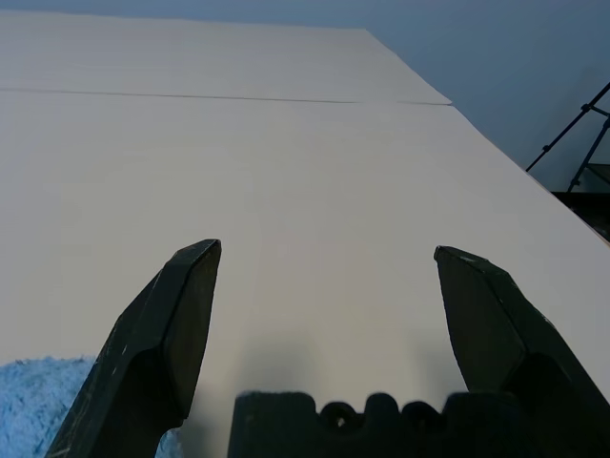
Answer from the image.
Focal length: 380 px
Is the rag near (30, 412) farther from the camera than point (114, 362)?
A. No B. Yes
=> B. Yes
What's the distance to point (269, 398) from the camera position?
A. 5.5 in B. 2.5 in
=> B. 2.5 in
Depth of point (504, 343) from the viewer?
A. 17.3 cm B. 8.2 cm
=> B. 8.2 cm
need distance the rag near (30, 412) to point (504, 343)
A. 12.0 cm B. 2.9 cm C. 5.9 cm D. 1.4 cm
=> A. 12.0 cm
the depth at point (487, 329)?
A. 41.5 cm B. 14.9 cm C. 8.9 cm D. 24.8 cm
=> C. 8.9 cm
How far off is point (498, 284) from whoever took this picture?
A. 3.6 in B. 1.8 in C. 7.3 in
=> A. 3.6 in
